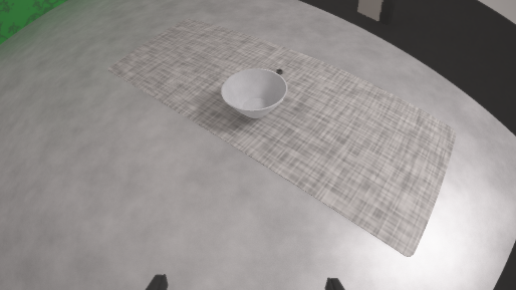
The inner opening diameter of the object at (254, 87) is 8.3 cm.
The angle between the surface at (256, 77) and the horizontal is 59 degrees.
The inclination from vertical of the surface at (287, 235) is 90 degrees.
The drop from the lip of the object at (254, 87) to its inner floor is 3.5 cm.
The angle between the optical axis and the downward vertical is 39 degrees.
